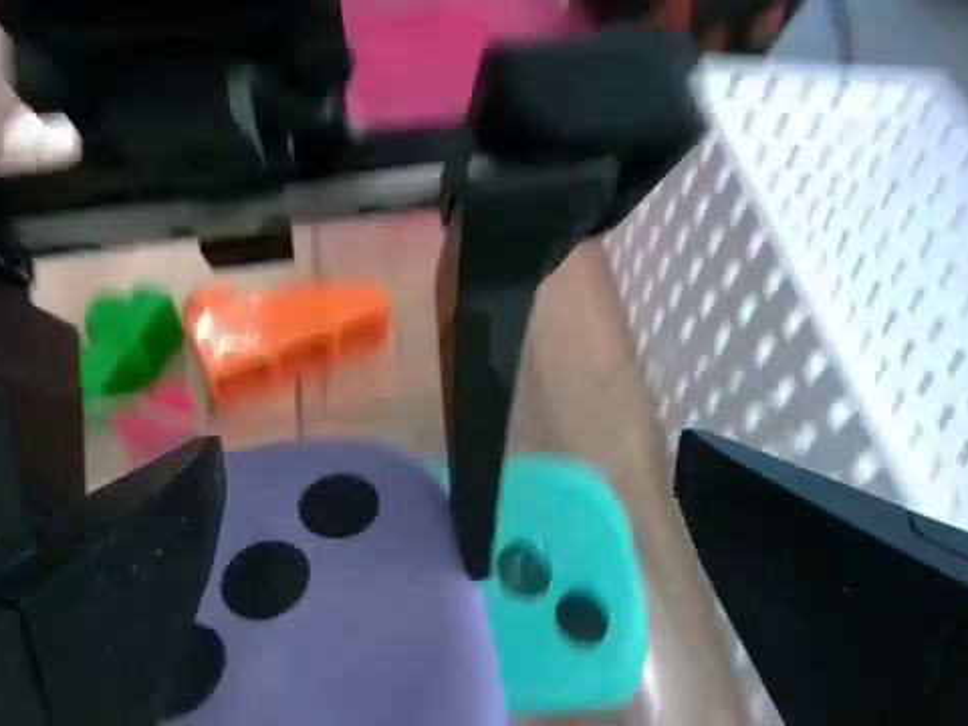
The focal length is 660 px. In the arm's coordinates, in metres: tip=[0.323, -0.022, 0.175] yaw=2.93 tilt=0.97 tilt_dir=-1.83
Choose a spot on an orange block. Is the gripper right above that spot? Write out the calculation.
Orange block: at (275, 333)
Going straight down, the gripper lands at: (449, 530)
Offset right in the picture ≈ -0.064 m
Offset up in the picture ≈ 0.144 m
Picture right, in the arm's axes = (cos(yaw), sin(yaw)) = (cos(2.93), sin(2.93)) = (-0.978, 0.210)
Picture up, in the arm's axes = (-sin(yaw), cos(yaw)) = (-0.210, -0.978)
Move = offset right × picture right + offset up × picture up = -0.064 × (-0.978, 0.210) + 0.144 × (-0.210, -0.978) = (0.032, -0.154) m
Goal = tip + move = (0.323, -0.022) + (0.032, -0.154) = (0.355, -0.176) m
Length of the move = √(0.032² + (-0.154)²) = 0.157 m
Lined up (within 0.02 m)? 0.157 ≥ 0.02, so no
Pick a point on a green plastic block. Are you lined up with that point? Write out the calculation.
Green plastic block: at (132, 345)
Going straight down, the gripper lands at: (449, 530)
Offset right in the picture ≈ -0.127 m
Offset up in the picture ≈ 0.130 m
Picture right, in the arm's axes = (cos(yaw), sin(yaw)) = (cos(2.93), sin(2.93)) = (-0.978, 0.210)
Picture up, in the arm's axes = (-sin(yaw), cos(yaw)) = (-0.210, -0.978)
Move = offset right × picture right + offset up × picture up = -0.127 × (-0.978, 0.210) + 0.130 × (-0.210, -0.978) = (0.097, -0.154) m
Goal = tip + move = (0.323, -0.022) + (0.097, -0.154) = (0.420, -0.176) m
Length of the move = √(0.097² + (-0.154)²) = 0.182 m
Lined up (within 0.02 m)? 0.182 ≥ 0.02, so no
